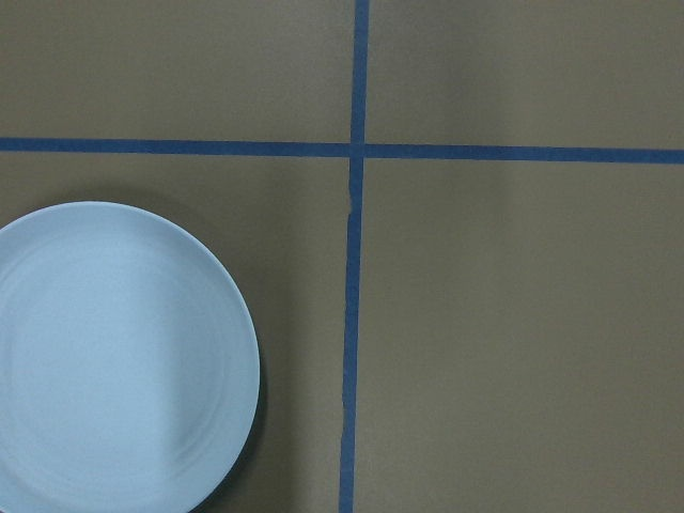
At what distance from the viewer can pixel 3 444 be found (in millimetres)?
353

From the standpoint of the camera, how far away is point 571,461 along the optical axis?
1.151 ft

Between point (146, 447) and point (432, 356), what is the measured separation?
0.22 m

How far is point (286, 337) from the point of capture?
358 mm

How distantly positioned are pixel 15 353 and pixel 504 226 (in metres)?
0.36

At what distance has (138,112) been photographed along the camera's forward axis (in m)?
0.36

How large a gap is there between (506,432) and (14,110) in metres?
0.43

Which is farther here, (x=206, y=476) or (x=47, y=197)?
(x=47, y=197)

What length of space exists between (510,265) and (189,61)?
0.27 meters

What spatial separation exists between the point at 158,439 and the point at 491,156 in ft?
1.03

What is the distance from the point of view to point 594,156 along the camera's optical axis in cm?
35.1

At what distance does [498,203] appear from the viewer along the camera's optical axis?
1.157 feet

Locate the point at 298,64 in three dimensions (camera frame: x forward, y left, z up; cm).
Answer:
(35.7, 3.2, 13.7)

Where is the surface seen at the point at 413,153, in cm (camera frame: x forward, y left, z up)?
(35.5, -5.0, 7.3)

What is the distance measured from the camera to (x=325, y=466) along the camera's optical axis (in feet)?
1.17

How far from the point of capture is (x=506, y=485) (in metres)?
0.35

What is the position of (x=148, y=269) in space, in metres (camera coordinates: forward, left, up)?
(0.356, 0.141, -0.011)

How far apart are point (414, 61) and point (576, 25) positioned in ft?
0.39

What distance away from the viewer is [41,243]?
1.145ft
